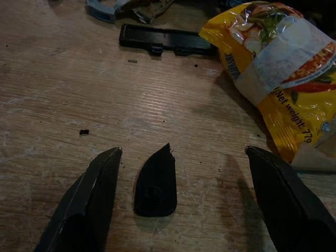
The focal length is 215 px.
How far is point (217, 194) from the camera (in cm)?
11.0
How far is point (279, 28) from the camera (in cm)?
13.2
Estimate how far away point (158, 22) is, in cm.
21.0
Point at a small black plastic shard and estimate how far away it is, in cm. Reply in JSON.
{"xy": [156, 181], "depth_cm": 10.8}
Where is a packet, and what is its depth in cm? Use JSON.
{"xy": [283, 79], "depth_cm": 12.7}
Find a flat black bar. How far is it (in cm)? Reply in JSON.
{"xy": [165, 39], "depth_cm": 18.9}
